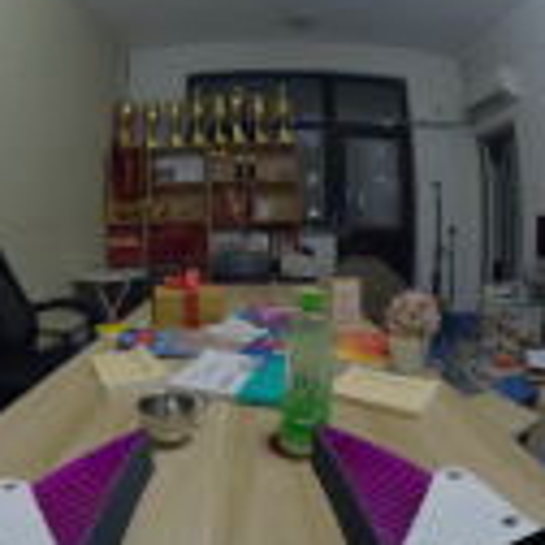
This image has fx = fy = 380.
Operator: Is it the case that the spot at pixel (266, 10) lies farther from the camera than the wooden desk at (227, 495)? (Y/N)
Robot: Y.
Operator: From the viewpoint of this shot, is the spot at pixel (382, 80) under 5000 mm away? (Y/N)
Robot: Y.
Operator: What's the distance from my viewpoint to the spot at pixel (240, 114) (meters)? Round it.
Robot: About 3.31 m.
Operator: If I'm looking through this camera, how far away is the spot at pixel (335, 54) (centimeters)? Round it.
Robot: About 342 cm.
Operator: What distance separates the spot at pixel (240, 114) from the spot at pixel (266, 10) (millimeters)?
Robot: About 1045 mm.
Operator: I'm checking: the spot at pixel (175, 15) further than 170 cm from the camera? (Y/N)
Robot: Y.
